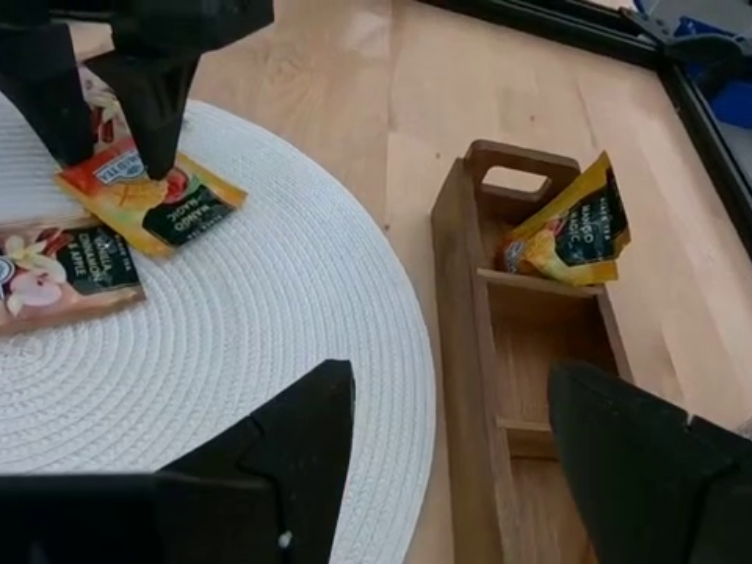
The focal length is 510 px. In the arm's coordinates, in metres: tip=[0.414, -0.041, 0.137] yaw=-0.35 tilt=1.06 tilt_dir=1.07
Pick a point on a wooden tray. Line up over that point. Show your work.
Wooden tray: pixel (527, 361)
Spot straight below the gripper: (343, 527)
Gap right in the picture ≈ 0.094 m
Gap up in the picture ≈ 0.089 m
Picture right, in the arm's axes = (cos(yaw), sin(yaw)) = (cos(-0.35), sin(-0.35)) = (0.939, -0.343)
Picture up, in the arm's axes = (-sin(yaw), cos(yaw)) = (0.343, 0.939)
Move = gap right × picture right + gap up × picture up = 0.094 × (0.939, -0.343) + 0.089 × (0.343, 0.939) = (0.119, 0.051) m
Goal = tip + move = (0.414, -0.041) + (0.119, 0.051) = (0.533, 0.010) m
Distance to move = √(0.119² + 0.051²) = 0.129 m
Already lined up (within 0.02 m)? 0.129 ≥ 0.02, so no
